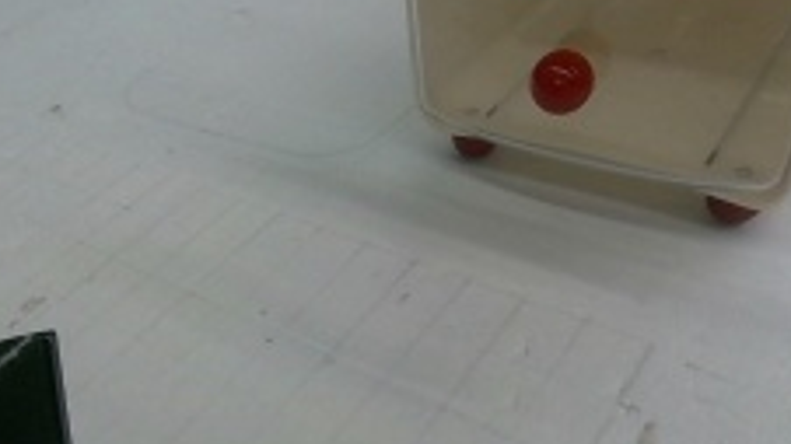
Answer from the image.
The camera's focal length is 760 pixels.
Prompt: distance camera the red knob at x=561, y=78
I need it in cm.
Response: 20.5

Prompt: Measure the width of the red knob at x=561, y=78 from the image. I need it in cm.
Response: 1.7

